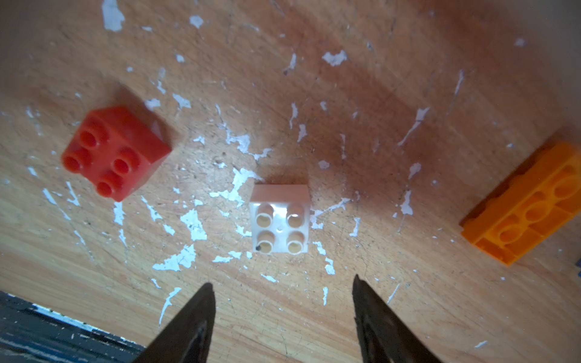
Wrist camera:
The direct distance between the white brick seen at (280, 220) and the red brick seen at (114, 152) works out to 92 millimeters.
Going straight from the spot at (165, 319) to the spot at (352, 134) covers 201 millimeters.
The red brick seen at (114, 152) sits 105 millimeters from the camera.
Relative to the camera, the white brick seen at (280, 220) sits at a depth of 112 millimeters.
